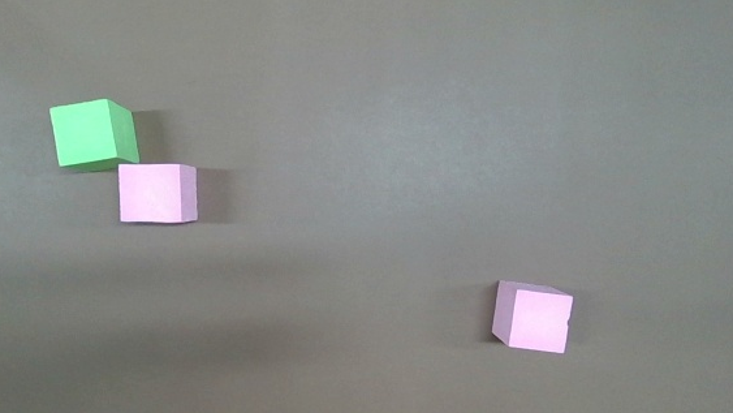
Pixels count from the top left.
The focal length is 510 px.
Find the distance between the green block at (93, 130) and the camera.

From where the picture was taken, the green block at (93, 130) is about 19.9 in away.

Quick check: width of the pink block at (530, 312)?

The real width of the pink block at (530, 312) is roughly 3.0 in.

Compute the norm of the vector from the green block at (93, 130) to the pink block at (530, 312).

Between the green block at (93, 130) and the pink block at (530, 312), the distance is 19.0 in.

